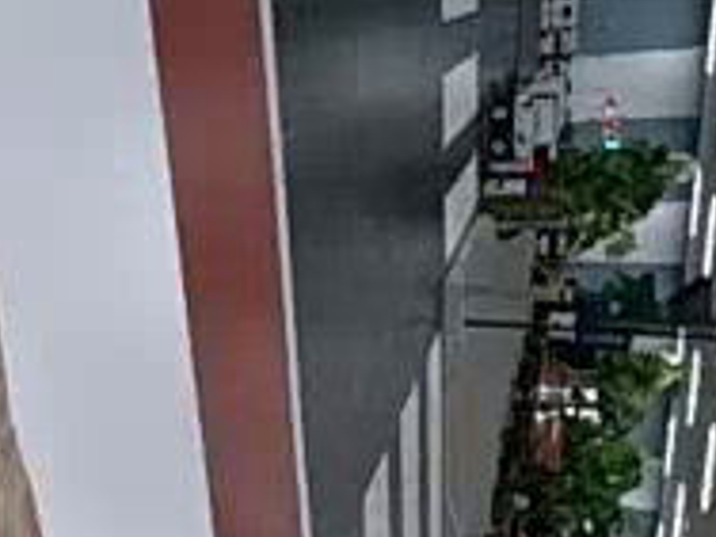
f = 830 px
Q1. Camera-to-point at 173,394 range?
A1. 0.53 m or so.

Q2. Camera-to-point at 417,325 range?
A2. 5.82 m or so.

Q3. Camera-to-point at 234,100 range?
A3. 2.71 m or so.

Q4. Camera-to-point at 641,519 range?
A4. 14.22 m or so.

